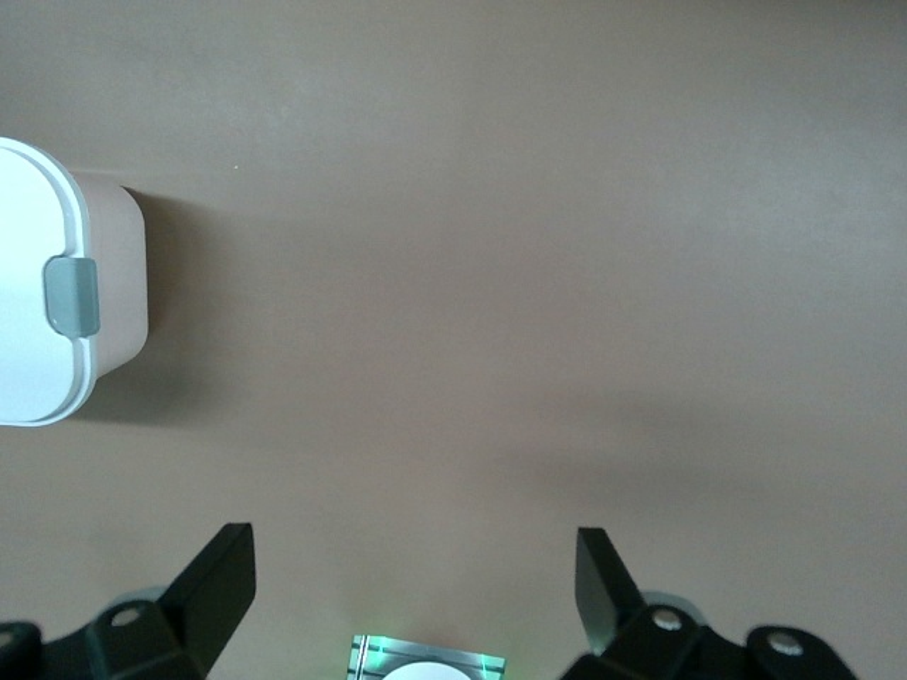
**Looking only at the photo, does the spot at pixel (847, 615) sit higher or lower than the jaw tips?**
lower

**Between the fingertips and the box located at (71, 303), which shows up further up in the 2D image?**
the box located at (71, 303)

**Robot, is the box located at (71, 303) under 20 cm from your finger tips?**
no

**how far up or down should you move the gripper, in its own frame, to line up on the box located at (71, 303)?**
5.8 cm up

